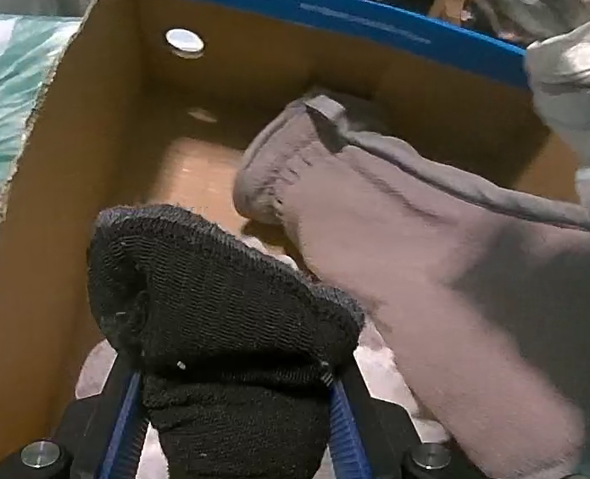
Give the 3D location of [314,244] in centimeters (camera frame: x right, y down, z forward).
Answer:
(0.8, 0.2, 21.7)

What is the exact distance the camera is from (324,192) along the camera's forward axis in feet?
0.74

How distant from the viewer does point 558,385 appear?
0.521 feet

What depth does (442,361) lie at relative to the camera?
0.571 feet

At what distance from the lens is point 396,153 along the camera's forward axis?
0.23 m

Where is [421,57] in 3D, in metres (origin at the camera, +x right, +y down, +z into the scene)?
(0.058, -0.080, 0.217)

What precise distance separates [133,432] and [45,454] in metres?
0.02

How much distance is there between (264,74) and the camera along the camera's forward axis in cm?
25.3

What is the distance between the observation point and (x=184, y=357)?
0.297 feet

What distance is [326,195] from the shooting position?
0.23 m

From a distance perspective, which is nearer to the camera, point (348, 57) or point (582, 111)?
point (582, 111)

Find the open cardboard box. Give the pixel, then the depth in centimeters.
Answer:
(320, 19), 20.6 centimeters

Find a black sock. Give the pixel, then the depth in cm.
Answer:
(225, 398), 9.4 cm

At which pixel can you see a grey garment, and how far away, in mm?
(448,278), 192 mm

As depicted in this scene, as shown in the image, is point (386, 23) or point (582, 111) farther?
point (386, 23)

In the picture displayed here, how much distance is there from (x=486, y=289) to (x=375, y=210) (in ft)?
0.20

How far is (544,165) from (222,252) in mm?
205

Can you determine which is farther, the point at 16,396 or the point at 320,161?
the point at 320,161

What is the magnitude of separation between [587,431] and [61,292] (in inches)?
8.66

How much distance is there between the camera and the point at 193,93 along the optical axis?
11.18 inches
